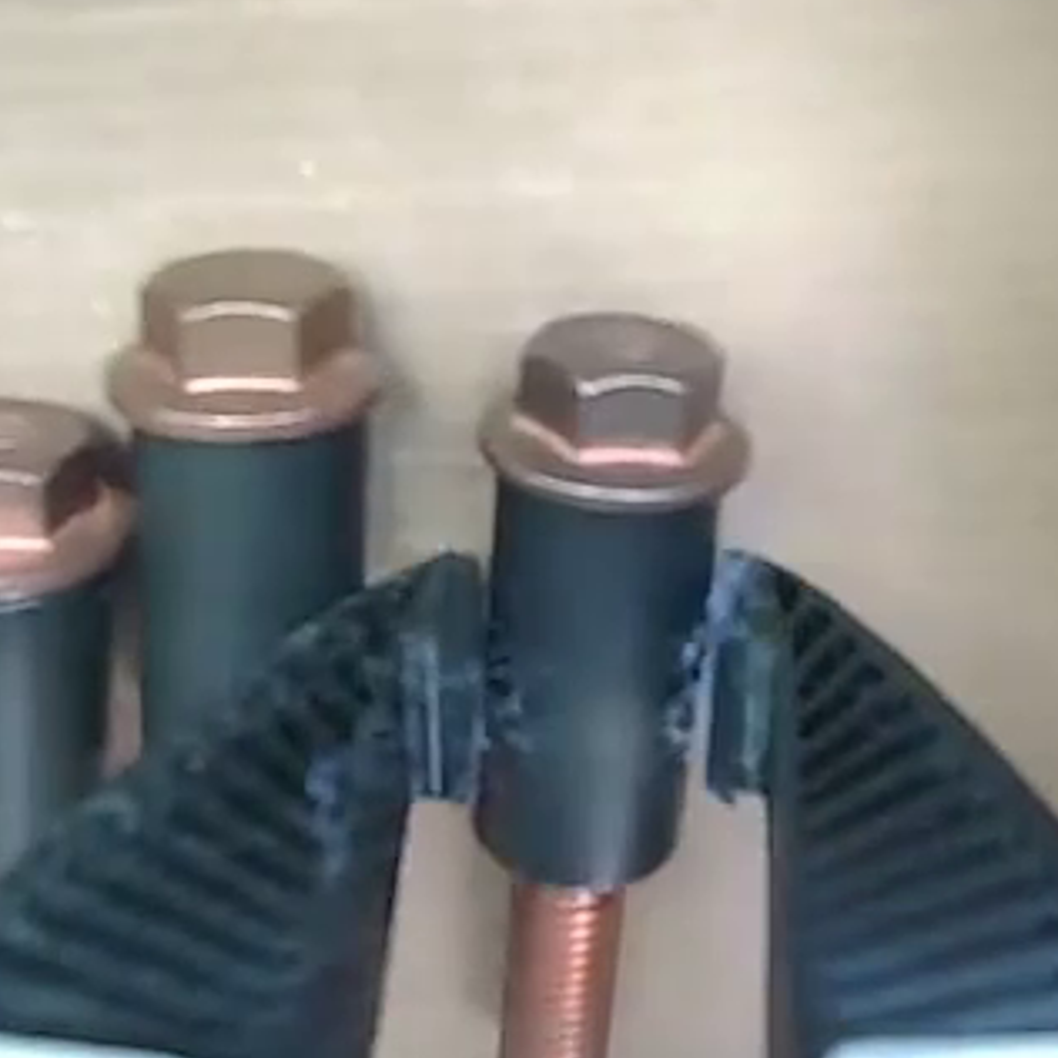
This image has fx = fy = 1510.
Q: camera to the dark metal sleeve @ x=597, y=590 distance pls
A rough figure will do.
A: The dark metal sleeve @ x=597, y=590 sits about 11 centimeters away.
